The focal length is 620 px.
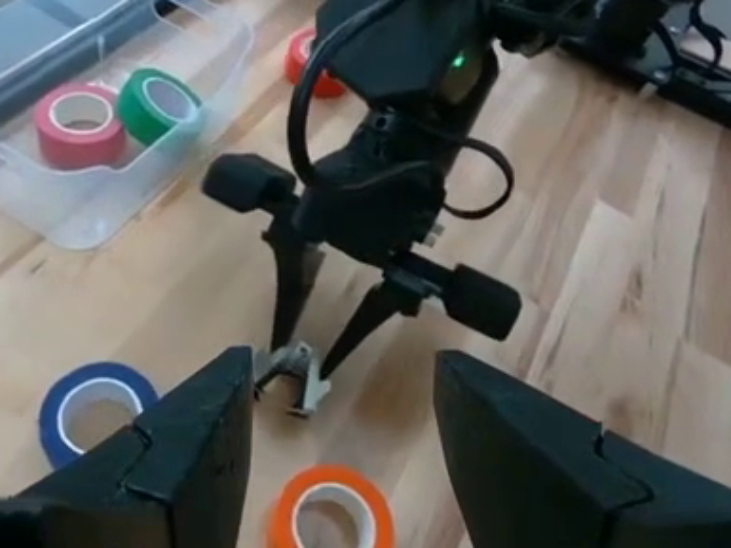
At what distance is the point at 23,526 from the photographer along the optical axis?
0.032 meters

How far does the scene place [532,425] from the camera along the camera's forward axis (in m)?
0.079

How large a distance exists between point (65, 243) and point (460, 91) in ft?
0.848

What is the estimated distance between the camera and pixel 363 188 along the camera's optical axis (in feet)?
0.931

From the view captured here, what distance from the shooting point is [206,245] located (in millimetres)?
410

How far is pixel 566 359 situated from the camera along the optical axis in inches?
17.31

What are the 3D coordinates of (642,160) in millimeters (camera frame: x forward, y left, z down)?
(604, -254, -105)

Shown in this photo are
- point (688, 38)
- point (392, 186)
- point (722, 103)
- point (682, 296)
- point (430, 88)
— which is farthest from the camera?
point (688, 38)

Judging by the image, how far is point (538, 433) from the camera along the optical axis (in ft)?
0.252

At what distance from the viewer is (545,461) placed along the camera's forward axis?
0.235 ft

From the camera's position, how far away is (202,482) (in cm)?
6.7

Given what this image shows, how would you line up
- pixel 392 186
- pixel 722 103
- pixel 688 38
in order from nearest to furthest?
pixel 392 186
pixel 722 103
pixel 688 38

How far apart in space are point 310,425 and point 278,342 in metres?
0.052

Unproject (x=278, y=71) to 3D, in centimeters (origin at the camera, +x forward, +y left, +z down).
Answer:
(54.0, 7.8, -18.0)

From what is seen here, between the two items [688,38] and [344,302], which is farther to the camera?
[688,38]

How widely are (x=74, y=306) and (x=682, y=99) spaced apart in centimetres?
62.6

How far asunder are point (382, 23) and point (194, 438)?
8.95 inches

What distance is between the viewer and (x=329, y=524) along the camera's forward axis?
0.328m

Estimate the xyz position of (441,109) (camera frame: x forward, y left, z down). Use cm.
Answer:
(29.7, -3.5, -7.8)

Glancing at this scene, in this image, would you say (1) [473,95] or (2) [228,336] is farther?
(2) [228,336]

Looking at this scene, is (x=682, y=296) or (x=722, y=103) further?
(x=722, y=103)

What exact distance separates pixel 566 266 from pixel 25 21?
1.428 feet

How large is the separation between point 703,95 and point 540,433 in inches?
27.53
